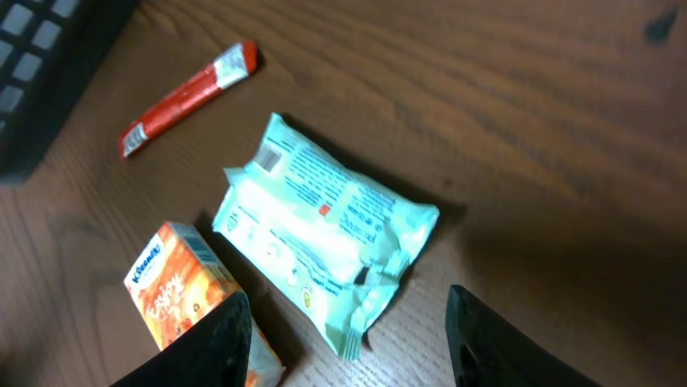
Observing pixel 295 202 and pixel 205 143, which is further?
pixel 205 143

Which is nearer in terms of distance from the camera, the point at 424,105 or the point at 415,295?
the point at 415,295

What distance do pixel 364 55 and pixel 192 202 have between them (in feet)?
0.523

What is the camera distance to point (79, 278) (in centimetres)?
29.9

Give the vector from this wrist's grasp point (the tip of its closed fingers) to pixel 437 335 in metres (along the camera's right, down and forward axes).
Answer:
(0.044, 0.031, 0.063)

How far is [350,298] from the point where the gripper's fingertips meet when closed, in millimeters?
69

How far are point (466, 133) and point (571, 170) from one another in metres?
0.049

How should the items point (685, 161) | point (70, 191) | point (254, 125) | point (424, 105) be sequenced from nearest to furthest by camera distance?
point (685, 161) < point (424, 105) < point (254, 125) < point (70, 191)

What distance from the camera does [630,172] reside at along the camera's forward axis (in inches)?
5.53

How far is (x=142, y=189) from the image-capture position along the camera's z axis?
0.944 feet

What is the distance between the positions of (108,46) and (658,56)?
46.3 cm

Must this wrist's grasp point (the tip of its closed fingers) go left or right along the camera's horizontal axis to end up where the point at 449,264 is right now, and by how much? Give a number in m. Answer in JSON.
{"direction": "right", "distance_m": 0.051}

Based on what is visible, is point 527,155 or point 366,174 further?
point 366,174

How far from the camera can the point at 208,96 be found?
0.870 feet

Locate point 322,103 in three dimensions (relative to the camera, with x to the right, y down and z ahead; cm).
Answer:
(-1.1, -5.6, 22.3)

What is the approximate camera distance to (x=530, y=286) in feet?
0.481

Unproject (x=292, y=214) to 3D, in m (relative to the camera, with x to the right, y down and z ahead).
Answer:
(-0.025, 0.012, 0.182)

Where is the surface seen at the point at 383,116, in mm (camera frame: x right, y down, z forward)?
(25, -43, 200)

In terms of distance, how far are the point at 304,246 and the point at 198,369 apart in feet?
0.365

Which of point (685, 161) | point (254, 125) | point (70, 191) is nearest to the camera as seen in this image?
point (685, 161)

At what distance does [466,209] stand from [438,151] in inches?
1.32

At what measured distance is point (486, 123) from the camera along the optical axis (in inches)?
6.77

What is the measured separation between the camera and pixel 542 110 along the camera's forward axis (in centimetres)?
16.2

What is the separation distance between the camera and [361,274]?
160 millimetres

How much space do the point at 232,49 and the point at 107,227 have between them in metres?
0.186

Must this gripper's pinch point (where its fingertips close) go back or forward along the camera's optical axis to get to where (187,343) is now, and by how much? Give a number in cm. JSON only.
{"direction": "back", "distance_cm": 2.9}

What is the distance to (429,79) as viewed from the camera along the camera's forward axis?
0.630 feet
